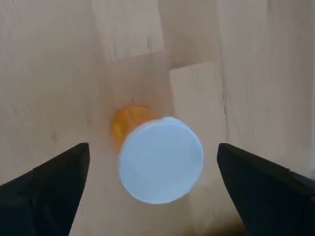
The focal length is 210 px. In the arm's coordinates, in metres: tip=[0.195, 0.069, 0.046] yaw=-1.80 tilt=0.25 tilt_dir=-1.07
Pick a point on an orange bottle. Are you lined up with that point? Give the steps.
Orange bottle: pixel (154, 154)
Where the gripper would land: (159, 152)
Error right in the image: about -0.005 m
Error up in the image: about 0.002 m
Image right, in the arm's axes = (cos(yaw), sin(yaw)) = (cos(-1.80), sin(-1.80)) = (-0.227, -0.974)
Image up, in the arm's axes = (-sin(yaw), cos(yaw)) = (0.974, -0.227)
Move = error right * image right + error up * image up = -0.005 * (-0.227, -0.974) + 0.002 * (0.974, -0.227) = (0.003, 0.004) m
Target = tip + move = (0.195, 0.069) + (0.003, 0.004) = (0.198, 0.073) m
Length of the move = sqrt(0.003^2 + 0.004^2) = 0.005 m
Lined up (within 0.02 m)? 0.005 < 0.02, so yes
